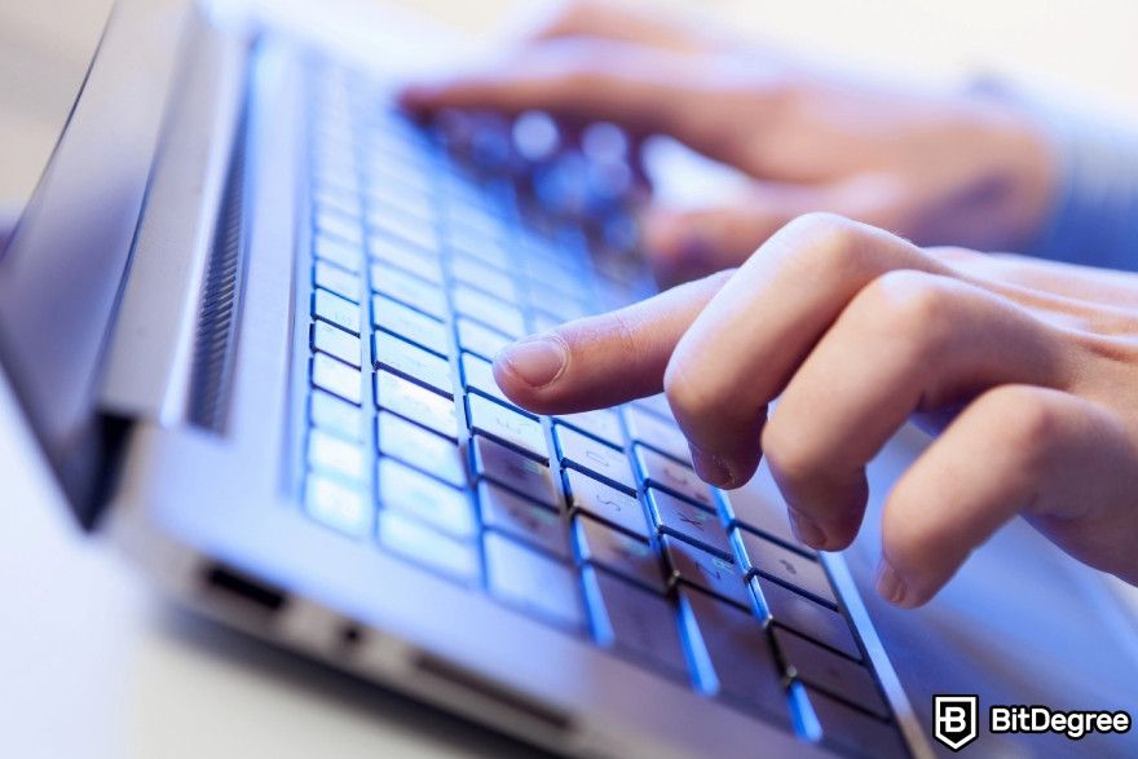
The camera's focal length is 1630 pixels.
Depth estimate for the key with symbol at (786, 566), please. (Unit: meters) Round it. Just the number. 0.19
